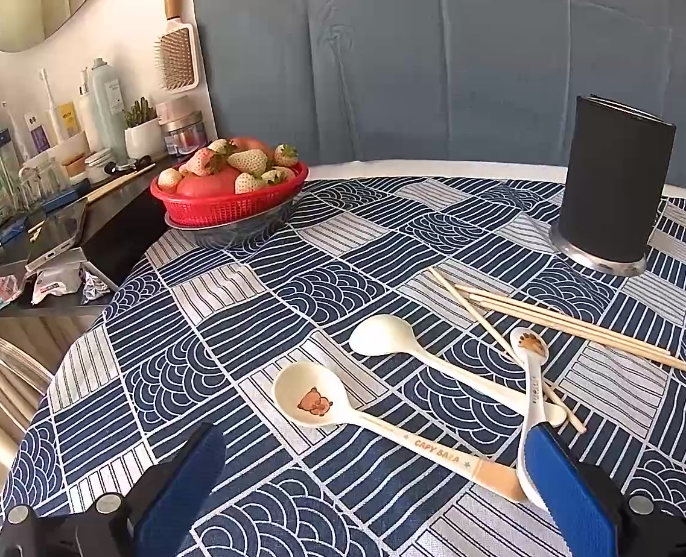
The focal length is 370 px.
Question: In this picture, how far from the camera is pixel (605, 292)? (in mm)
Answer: 274 mm.

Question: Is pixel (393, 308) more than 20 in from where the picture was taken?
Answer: No.

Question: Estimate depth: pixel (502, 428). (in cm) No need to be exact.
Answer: 18 cm.

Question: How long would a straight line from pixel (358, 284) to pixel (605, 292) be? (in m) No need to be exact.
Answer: 0.23 m.

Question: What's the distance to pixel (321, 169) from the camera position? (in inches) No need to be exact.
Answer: 23 in.

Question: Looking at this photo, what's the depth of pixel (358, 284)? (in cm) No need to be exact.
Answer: 32 cm.

